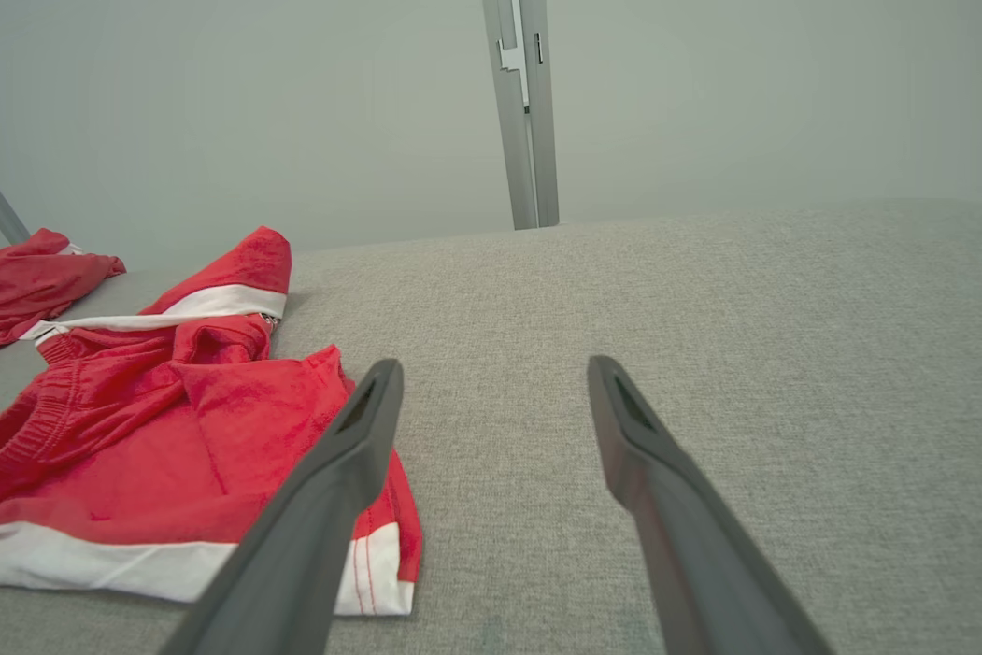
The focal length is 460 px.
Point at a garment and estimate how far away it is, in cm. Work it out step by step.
Pixel: (161, 448)
Endpoints: (16, 584), (288, 248)
Apparent size = sqrt((288 - 16)^2 + (584 - 248)^2) = 432 px
Actual size: about 24.0 cm
Depth = focal length * actual size / apparent size = 460 * 24.0 / 432 = 25.6 cm
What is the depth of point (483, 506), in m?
0.19
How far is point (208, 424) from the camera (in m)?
0.23
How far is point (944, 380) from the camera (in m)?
0.21
